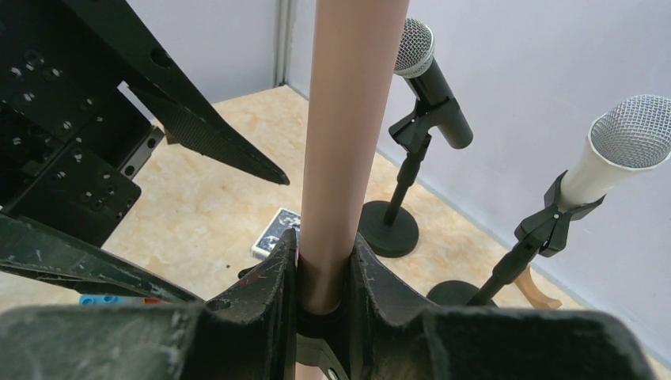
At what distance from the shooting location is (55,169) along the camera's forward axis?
149 millimetres

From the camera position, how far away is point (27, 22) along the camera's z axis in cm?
12.5

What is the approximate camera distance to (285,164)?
636 millimetres

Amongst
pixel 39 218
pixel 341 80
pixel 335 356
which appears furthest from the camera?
pixel 39 218

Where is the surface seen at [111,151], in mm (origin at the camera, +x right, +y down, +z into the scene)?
(-121, -22, 182)

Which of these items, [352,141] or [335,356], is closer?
[352,141]

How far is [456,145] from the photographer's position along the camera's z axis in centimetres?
47.2

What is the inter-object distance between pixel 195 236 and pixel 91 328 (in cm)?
49.2

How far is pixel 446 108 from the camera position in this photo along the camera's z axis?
38.9 cm

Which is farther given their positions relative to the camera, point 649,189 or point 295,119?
point 295,119

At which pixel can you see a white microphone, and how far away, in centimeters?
(616, 150), 22.9 centimeters

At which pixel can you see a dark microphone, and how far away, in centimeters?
(432, 70), 34.6 centimeters

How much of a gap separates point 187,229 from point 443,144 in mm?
463

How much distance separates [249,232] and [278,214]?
1.98 inches

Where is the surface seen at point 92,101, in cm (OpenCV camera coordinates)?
(-11.0, -4.1, 15.4)

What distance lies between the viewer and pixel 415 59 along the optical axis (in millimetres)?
315

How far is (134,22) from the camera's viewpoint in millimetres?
140

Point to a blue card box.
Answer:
[274, 231]

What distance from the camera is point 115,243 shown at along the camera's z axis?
45.8cm

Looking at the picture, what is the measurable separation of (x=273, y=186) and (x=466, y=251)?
34.0 centimetres
